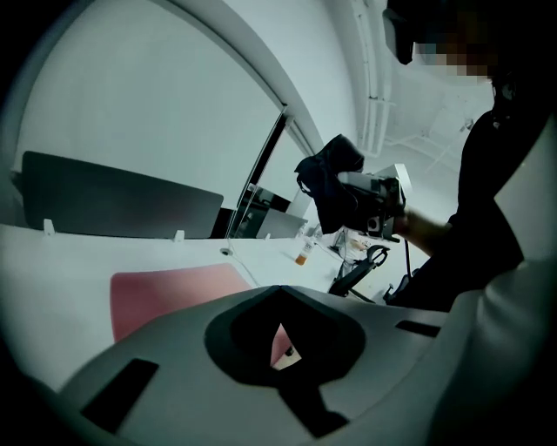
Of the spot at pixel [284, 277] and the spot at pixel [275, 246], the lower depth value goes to the spot at pixel [284, 277].
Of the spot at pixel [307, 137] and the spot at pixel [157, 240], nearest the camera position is the spot at pixel [157, 240].
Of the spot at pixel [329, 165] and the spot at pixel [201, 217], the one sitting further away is the spot at pixel [201, 217].
